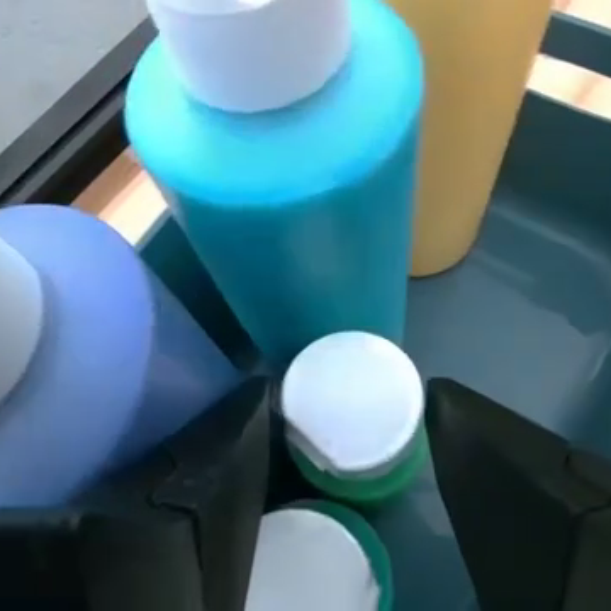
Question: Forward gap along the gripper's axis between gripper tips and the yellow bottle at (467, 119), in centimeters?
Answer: approximately 4.7 centimetres

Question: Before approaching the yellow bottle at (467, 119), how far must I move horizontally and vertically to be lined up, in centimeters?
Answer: right 3.1 centimetres / up 5.3 centimetres

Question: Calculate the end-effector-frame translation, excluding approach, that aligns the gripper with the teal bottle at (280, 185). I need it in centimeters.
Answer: left 1.3 centimetres / up 4.5 centimetres

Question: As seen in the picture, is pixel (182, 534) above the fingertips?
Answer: no

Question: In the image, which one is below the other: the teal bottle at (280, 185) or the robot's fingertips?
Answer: the robot's fingertips

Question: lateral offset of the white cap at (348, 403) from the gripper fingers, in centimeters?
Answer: left 0.1 centimetres

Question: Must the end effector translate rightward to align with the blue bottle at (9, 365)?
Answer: no

